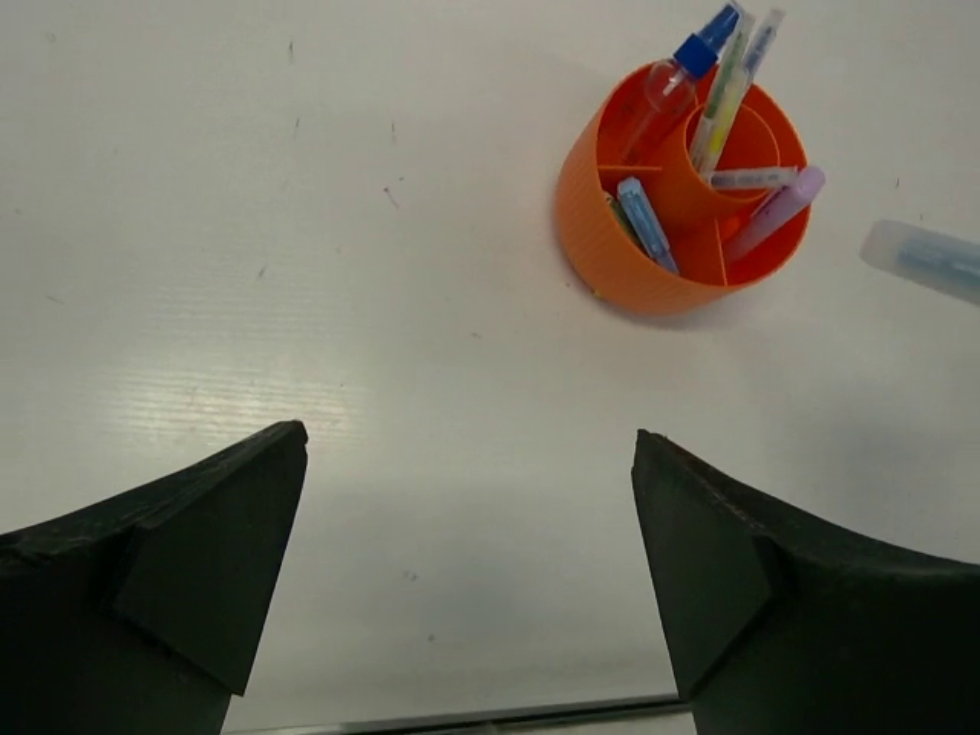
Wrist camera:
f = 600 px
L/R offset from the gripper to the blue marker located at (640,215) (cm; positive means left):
-9.2
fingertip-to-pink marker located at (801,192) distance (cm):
26.1
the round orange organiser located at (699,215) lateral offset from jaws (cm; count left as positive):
-12.7
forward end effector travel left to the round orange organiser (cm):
21.4
